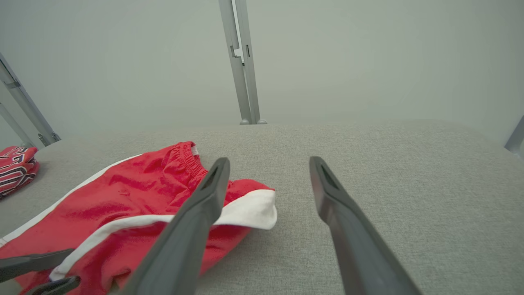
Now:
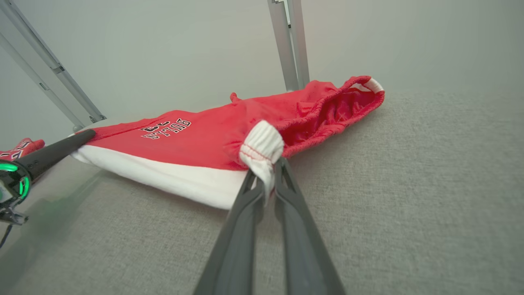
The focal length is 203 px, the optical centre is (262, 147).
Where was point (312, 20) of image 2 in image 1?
[260, 73]
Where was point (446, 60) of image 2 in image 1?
[345, 107]
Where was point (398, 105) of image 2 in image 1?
[304, 132]
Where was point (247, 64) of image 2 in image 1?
[211, 98]
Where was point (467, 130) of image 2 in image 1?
[332, 144]
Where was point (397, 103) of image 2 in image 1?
[305, 130]
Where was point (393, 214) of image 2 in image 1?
[292, 177]
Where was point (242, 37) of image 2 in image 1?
[208, 78]
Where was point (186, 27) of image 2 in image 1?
[160, 65]
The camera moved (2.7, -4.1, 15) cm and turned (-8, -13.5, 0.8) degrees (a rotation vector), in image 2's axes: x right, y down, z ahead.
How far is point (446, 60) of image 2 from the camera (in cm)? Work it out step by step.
Match in image 1: (345, 107)
Lens distortion: too large to triangulate
Depth: about 43.6 cm
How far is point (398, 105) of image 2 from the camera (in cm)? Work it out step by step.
Match in image 1: (304, 132)
Lens distortion: small
Without the rotation = (304, 132) rotated by (8, 13.5, -0.8) degrees = (359, 99)
Disparity in x = 359 - 398 = -39 px
Pixels from centre = 359 - 262 = 97 px
Depth = (focal length * move right - pixels from centre * move ahead) / disparity = (203 * 2.7 - 97 * 15) / (-39) = (548.1 - 1455) / (-39) = -906.9 / (-39) = 23.3 cm
